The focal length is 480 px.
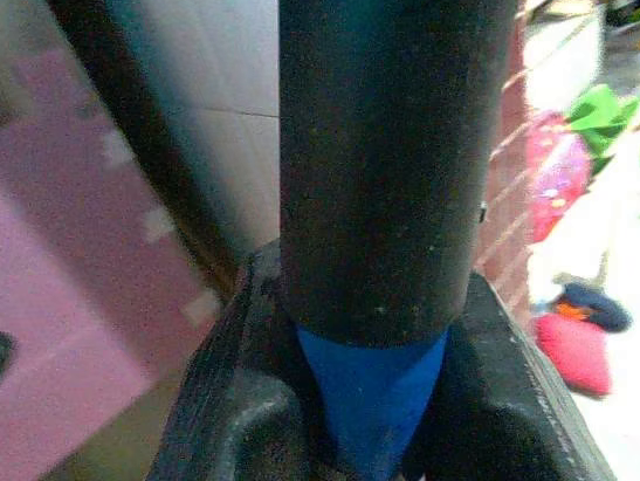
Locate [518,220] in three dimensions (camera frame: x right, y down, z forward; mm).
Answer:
(206, -21, 497)

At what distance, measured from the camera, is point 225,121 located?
0.537 metres

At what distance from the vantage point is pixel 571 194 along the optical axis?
2.440ft

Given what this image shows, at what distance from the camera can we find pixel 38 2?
1.490 ft

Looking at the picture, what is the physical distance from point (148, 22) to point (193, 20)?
0.381ft

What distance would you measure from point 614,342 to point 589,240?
0.987 feet

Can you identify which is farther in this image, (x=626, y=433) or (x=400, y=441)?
(x=626, y=433)

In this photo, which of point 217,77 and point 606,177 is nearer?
point 217,77

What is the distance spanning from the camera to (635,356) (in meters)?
0.949

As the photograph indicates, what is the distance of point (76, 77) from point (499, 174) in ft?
1.435

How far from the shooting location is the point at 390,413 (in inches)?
2.45

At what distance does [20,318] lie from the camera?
0.497m

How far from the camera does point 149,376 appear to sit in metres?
0.618

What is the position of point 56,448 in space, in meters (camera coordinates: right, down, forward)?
(-0.310, 0.245, 0.556)

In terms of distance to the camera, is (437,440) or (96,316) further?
(96,316)

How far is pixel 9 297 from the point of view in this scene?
0.487 metres

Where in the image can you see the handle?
[386, 166]
